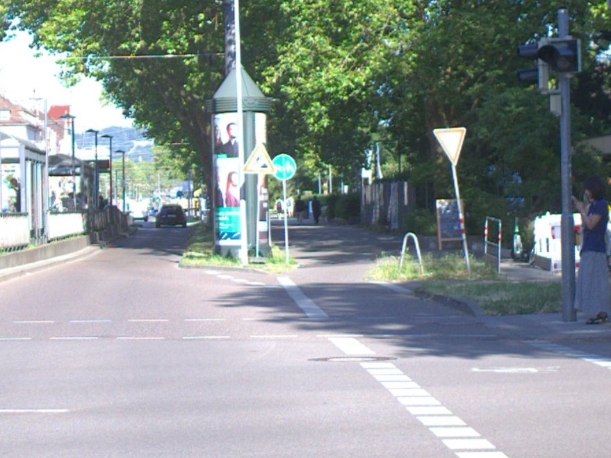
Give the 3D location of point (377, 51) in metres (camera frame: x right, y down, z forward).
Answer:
(2.06, -5.05, 68.15)

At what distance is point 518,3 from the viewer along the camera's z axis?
2576 inches

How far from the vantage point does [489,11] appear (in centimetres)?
6511

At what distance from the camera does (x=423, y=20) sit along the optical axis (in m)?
65.9

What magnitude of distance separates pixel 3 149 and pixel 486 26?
13581 mm

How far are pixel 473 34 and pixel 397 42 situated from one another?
2.12m

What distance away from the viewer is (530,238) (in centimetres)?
5734

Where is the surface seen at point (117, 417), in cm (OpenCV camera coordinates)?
(-117, 116, 1477)

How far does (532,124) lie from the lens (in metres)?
57.3

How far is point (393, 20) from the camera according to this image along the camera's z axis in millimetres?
66714

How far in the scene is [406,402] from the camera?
15.8 meters

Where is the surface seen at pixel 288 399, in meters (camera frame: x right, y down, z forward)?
(-0.12, 1.15, 16.15)

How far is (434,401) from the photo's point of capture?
15.9 meters

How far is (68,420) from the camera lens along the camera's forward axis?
1459 cm

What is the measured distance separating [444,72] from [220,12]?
26.4 ft
